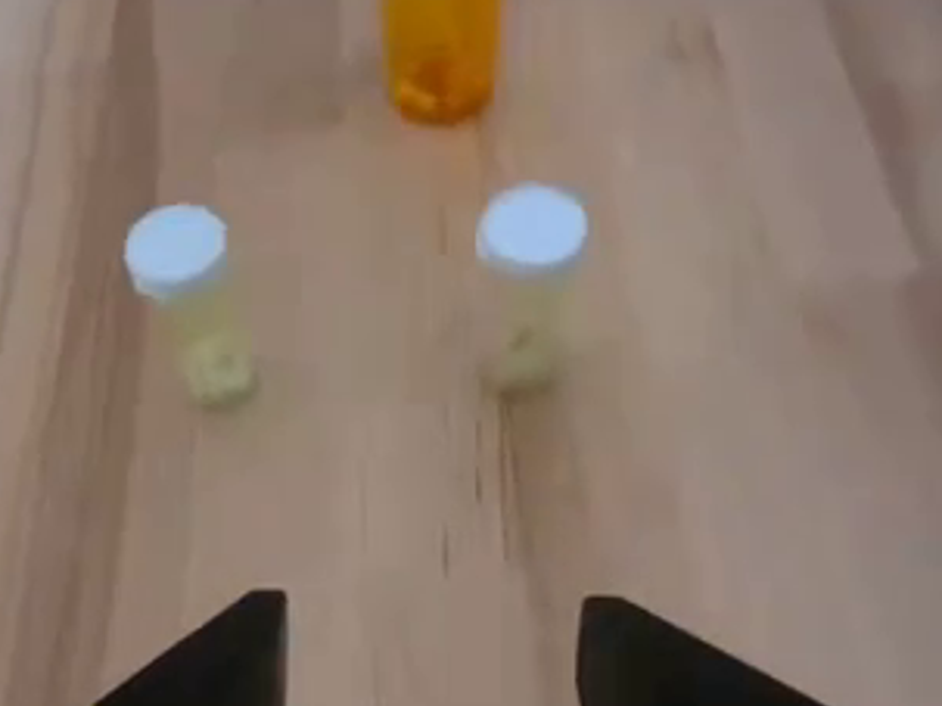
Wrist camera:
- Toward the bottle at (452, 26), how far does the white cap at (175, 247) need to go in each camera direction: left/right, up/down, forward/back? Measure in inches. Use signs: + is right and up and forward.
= [+3.0, +3.4, +2.5]
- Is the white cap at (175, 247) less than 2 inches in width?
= yes
